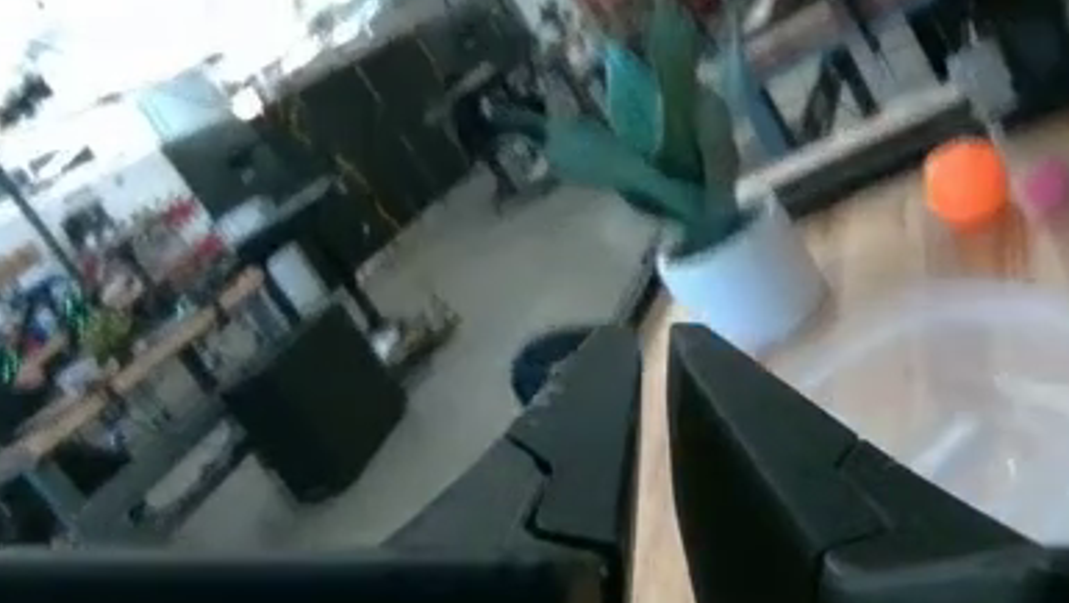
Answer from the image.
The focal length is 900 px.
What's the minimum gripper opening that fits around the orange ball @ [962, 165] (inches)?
1.9 inches

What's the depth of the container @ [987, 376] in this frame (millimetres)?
425 millimetres

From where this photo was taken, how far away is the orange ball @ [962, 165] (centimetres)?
57.4 centimetres

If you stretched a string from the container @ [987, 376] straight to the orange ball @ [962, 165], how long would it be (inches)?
7.5 inches

